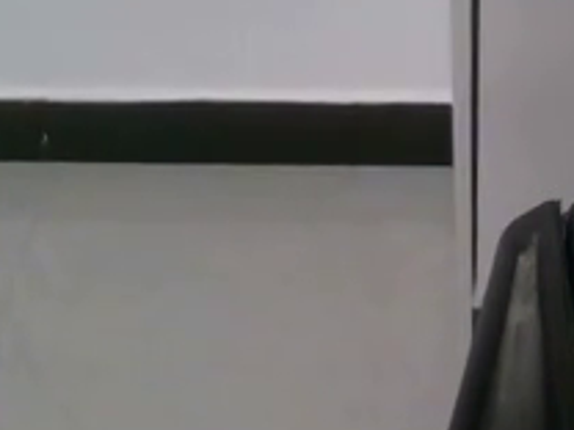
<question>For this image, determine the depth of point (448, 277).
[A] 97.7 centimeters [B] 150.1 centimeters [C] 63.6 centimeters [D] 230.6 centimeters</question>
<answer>C</answer>
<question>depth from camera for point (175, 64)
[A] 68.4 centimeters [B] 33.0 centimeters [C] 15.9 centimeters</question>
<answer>A</answer>
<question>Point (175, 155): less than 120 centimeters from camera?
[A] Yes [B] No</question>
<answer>A</answer>
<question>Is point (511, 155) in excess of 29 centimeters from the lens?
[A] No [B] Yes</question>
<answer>B</answer>
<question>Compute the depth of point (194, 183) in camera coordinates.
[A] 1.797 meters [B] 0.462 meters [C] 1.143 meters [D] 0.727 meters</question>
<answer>D</answer>
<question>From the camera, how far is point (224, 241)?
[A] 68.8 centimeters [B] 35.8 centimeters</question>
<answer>A</answer>
